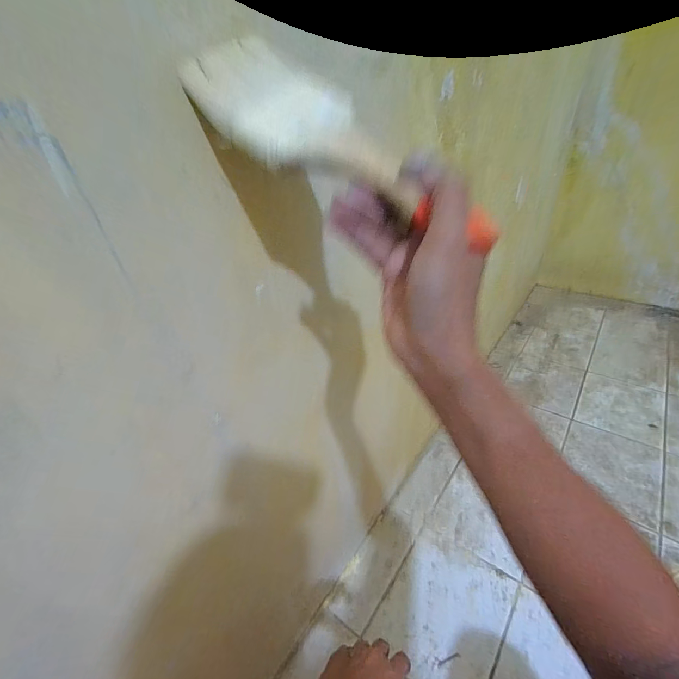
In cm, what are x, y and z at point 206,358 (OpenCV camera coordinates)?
(-10.9, 1.6, 29.1)

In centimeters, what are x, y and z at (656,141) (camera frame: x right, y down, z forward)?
(108.7, -68.0, 123.3)

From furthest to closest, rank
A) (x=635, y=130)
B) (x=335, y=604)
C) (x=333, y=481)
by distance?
(x=635, y=130), (x=335, y=604), (x=333, y=481)

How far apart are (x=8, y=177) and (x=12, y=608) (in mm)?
254

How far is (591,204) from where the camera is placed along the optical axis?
1.366 meters

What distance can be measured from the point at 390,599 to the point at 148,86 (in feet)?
2.627

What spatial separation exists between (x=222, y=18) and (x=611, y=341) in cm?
142.2

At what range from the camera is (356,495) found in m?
0.652

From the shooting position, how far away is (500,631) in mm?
609

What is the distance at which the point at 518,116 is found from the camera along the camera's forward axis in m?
0.747

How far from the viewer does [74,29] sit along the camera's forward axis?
173mm

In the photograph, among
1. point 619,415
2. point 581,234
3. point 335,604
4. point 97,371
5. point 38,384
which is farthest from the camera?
point 581,234

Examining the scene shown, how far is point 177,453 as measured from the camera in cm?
29.3

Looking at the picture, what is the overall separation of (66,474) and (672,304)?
5.937ft

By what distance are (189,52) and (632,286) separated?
5.558ft

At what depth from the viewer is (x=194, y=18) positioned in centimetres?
21.2

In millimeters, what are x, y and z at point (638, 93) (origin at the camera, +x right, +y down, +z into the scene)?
(979, -807, 1179)

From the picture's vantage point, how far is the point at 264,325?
1.093ft

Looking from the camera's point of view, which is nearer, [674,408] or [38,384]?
[38,384]

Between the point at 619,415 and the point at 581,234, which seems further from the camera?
the point at 581,234

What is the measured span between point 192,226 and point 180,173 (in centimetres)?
3.4

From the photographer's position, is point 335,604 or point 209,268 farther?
point 335,604

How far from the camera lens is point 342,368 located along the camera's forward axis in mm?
472
